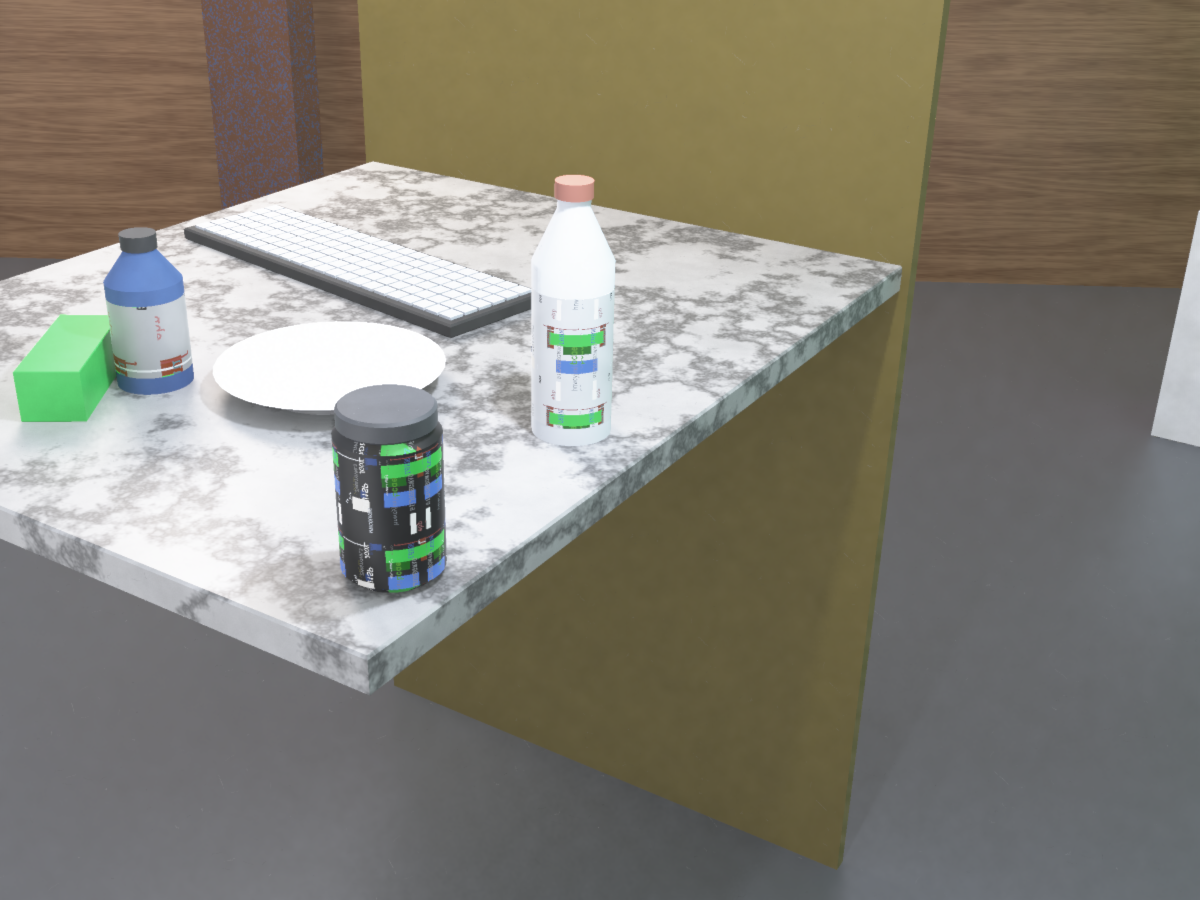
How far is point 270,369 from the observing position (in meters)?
1.25

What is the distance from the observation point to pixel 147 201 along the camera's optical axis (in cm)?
407.7

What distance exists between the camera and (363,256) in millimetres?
1496

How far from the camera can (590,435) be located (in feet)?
3.72

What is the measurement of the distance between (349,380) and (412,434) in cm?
36.7

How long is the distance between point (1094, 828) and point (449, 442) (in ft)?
4.36

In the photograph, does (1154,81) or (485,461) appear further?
(1154,81)

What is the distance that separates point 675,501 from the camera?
1.85 m

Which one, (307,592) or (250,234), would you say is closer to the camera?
(307,592)

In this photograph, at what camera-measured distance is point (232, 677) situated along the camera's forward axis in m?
2.31

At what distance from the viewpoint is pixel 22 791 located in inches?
80.46

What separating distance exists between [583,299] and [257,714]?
4.463ft

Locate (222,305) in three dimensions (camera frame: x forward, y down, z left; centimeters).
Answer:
(140.4, -14.4, 37.5)

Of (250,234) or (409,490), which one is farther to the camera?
(250,234)

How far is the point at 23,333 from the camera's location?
1.33 m

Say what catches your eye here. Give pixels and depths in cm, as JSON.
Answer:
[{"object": "bottle", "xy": [147, 317], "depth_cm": 117.7}, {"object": "keyboard", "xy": [366, 269], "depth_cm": 145.9}]

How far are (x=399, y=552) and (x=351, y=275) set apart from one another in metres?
0.60

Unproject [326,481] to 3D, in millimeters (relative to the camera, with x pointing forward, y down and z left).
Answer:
(1071, 24, 207)
